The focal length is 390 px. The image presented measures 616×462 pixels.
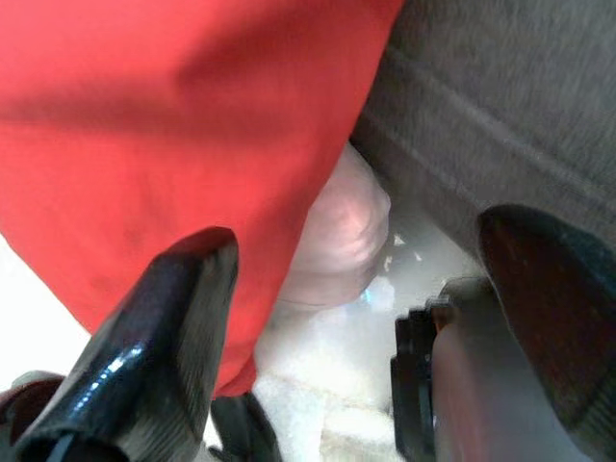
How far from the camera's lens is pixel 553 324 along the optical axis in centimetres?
7.3

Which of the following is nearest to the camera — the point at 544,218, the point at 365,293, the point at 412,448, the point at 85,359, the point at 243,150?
the point at 85,359

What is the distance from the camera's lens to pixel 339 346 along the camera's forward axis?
0.513m

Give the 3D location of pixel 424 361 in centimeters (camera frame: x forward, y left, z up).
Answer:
(22.7, -7.1, -8.1)

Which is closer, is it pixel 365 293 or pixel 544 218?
pixel 544 218

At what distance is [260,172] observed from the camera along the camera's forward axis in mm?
142

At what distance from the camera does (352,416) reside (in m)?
0.507

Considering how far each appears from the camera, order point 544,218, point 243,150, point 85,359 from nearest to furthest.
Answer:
point 85,359
point 544,218
point 243,150

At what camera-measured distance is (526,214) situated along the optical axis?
86 millimetres

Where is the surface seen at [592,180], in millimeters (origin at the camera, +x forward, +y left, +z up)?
(138, -104, 16)

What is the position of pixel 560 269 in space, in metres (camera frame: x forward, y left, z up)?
(0.070, -0.047, -0.008)

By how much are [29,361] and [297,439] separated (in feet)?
1.425

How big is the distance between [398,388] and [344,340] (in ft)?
0.921

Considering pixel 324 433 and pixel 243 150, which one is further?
pixel 324 433

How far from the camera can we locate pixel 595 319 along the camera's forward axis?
0.203 feet

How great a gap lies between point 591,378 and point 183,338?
2.67 inches

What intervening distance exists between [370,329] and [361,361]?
44mm

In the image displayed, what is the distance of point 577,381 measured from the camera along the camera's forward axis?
0.217 feet

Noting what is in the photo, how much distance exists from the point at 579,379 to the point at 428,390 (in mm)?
169

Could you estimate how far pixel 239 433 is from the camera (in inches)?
20.95

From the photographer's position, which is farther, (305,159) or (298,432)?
(298,432)

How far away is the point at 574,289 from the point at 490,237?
0.094 ft

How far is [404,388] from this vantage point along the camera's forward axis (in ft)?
0.761
